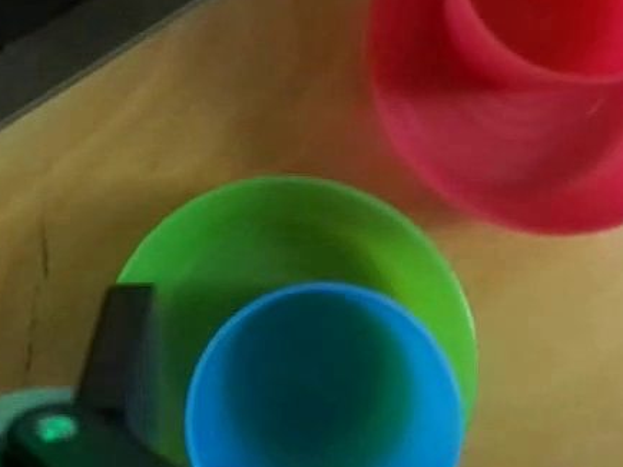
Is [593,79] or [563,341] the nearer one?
[593,79]

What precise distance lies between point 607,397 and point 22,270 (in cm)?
21.4

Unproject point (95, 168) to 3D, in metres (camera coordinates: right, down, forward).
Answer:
(-0.078, -0.024, 0.373)

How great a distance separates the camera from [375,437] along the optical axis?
1.139 feet

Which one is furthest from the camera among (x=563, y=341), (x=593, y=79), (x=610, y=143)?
(x=563, y=341)

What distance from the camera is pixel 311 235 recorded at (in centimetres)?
33.9

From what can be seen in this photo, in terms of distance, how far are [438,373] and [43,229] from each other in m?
0.15

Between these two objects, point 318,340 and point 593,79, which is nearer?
point 593,79

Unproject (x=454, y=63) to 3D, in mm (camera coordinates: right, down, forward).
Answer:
(50, -60, 371)

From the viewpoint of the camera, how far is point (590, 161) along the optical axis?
0.36 metres

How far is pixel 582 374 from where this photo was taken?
15.02 inches

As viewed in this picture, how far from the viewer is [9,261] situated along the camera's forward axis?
14.68 inches

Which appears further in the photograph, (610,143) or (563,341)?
(563,341)

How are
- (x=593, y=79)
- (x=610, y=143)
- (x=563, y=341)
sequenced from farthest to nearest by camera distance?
(x=563, y=341) → (x=610, y=143) → (x=593, y=79)

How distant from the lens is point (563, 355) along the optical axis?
38.1 centimetres

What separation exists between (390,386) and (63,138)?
0.14m

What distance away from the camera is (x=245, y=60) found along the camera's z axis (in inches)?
14.74

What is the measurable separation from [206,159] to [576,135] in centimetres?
12.9

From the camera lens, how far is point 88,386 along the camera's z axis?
126 mm

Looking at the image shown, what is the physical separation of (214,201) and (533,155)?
0.12m

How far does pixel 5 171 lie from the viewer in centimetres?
37.2

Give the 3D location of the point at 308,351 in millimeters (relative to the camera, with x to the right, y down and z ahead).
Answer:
(-1, 40, 360)

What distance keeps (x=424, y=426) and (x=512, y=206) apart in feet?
0.25
